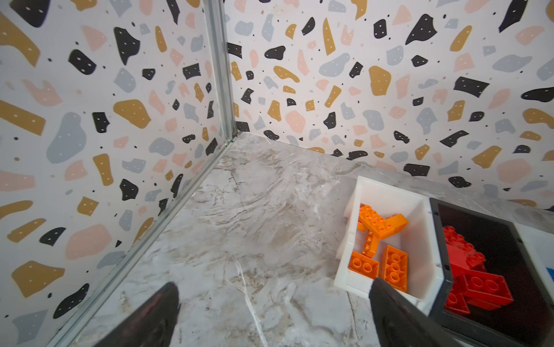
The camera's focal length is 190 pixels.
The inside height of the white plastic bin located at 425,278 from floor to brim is 74 mm.
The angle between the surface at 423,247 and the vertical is 0 deg.
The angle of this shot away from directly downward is 47 deg.
